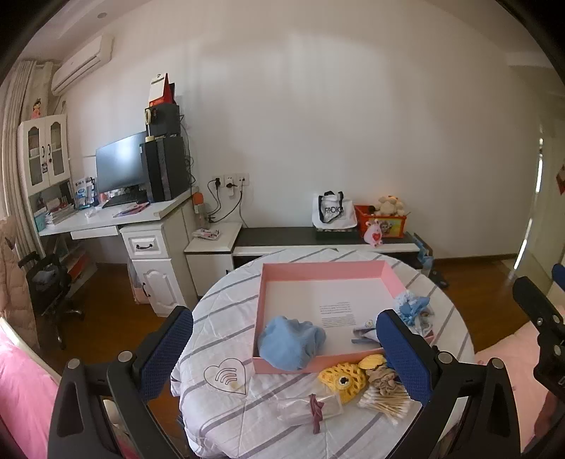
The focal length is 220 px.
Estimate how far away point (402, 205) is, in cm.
146.9
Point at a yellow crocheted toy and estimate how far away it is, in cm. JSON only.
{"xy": [344, 378], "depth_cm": 27.5}
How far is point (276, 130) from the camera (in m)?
1.392
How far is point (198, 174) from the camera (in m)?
1.517
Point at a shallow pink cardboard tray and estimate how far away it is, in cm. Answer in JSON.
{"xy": [338, 297], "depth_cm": 46.3}
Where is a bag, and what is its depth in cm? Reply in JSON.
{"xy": [332, 212], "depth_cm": 150.9}
